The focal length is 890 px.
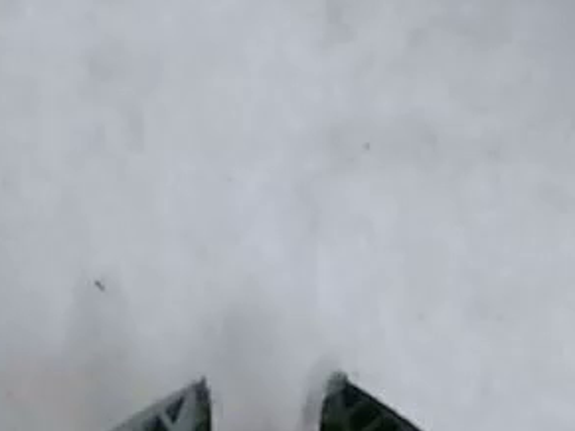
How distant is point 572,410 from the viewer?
138 millimetres

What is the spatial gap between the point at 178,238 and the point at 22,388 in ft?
0.118

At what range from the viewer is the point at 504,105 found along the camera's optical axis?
0.147 m

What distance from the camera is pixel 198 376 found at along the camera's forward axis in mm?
144

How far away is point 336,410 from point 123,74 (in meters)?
0.072

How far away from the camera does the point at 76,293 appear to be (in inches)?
5.84

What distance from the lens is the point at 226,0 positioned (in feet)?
0.511

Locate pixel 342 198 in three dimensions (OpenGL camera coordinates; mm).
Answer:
(9, 3, -147)

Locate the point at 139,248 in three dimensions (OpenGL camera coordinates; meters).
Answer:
(-0.025, -0.005, -0.149)

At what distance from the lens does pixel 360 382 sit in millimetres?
141

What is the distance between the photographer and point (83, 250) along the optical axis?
0.491 feet

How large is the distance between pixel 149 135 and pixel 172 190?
0.035 ft

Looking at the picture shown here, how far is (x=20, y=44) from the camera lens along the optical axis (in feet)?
0.519

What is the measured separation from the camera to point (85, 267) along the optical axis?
0.489ft

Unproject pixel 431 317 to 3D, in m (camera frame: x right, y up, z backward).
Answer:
(0.023, -0.016, -0.142)

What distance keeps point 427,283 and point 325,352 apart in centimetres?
2.0
